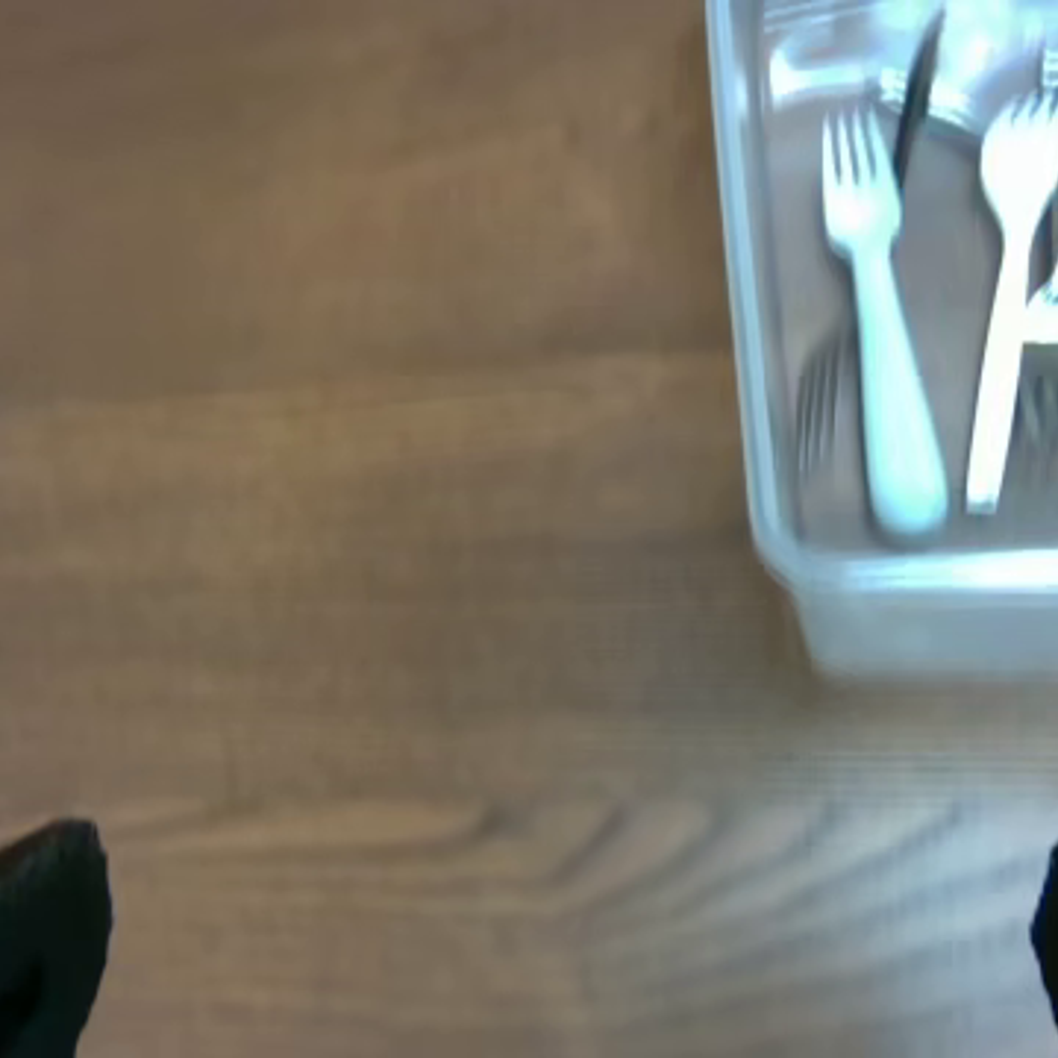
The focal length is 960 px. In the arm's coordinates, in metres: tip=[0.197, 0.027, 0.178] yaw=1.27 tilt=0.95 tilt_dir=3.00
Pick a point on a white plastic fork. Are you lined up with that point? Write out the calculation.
White plastic fork: pixel (906, 474)
Where the gripper would land if lowered straight down: (716, 963)
Error right in the image ≈ 0.067 m
Error up in the image ≈ 0.140 m
Image right, in the arm's axes = (cos(yaw), sin(yaw)) = (cos(1.27), sin(1.27)) = (0.296, 0.955)
Image up, in the arm's axes = (-sin(yaw), cos(yaw)) = (-0.955, 0.296)
Move = error right * image right + error up * image up = 0.067 * (0.296, 0.955) + 0.140 * (-0.955, 0.296) = (-0.114, 0.105) m
Target = tip + move = (0.197, 0.027) + (-0.114, 0.105) = (0.083, 0.132) m
Length of the move = sqrt((-0.114)^2 + 0.105^2) = 0.155 m
Lined up (within 0.02 m)? 0.155 >= 0.02, so no
